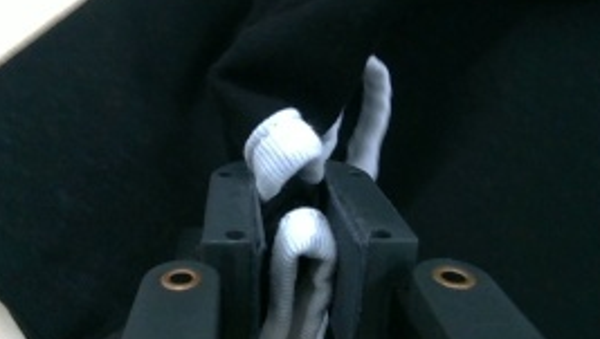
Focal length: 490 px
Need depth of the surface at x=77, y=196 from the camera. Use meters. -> I'd say 0.123 meters.
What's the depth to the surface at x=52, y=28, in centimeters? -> About 17.0 centimeters from the camera.
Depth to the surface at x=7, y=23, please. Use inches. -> I'd estimate 7.4 inches.
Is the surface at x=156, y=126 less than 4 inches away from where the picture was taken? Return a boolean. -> False
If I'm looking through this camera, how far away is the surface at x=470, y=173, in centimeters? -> 15.7 centimeters or so.
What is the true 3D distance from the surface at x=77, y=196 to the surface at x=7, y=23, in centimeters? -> I'd say 11.1 centimeters.
